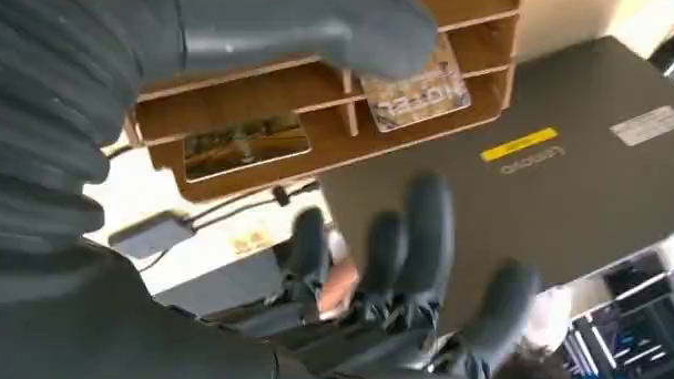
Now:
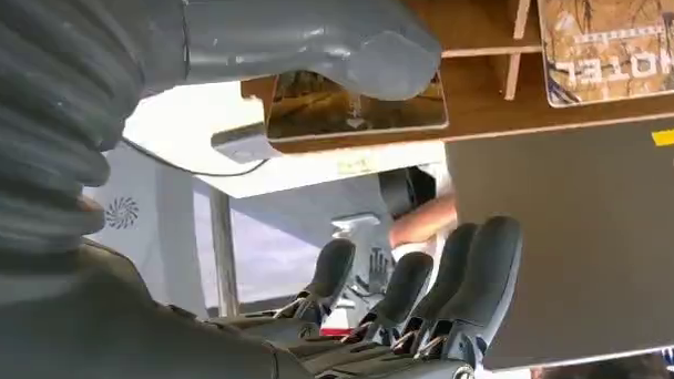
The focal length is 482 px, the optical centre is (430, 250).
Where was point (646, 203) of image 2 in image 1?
[488, 202]
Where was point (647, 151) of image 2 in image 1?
[482, 165]
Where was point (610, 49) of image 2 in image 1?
[411, 89]
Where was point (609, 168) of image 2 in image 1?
[456, 185]
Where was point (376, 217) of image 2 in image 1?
hidden
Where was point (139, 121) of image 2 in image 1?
hidden
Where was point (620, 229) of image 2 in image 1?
[473, 226]
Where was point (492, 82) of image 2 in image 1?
[341, 126]
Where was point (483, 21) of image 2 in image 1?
[323, 85]
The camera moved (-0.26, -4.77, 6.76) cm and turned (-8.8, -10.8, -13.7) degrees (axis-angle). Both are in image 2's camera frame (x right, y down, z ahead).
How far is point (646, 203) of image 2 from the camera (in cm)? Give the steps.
Match in image 1: (488, 202)
Lens distortion: small
Without the rotation = (488, 202) rotated by (8.8, 10.8, 13.7) degrees = (605, 150)
Parallax in y = 150 - 203 = -53 px
Pixels from centre = 150 - 250 = -100 px
Depth = (focal length * move down - pixels from centre * move ahead) / parallax = (482 * (-4.77) - (-100) * 6.76) / (-53) = (-2299.14 - (-676)) / (-53) = -1623.14 / (-53) = 30.6 cm
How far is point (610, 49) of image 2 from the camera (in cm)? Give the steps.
Match in image 1: (411, 89)
Lens distortion: small
Without the rotation = (411, 89) rotated by (8.8, 10.8, 13.7) degrees = (555, 10)
Parallax in x = 555 - 610 = -55 px
Pixels from centre = 555 - 430 = 125 px
Depth = (focal length * move right - pixels from centre * move ahead) / parallax = (482 * (-0.26) - 125 * 6.76) / (-55) = (-125.32 - 845) / (-55) = -970.32 / (-55) = 17.6 cm
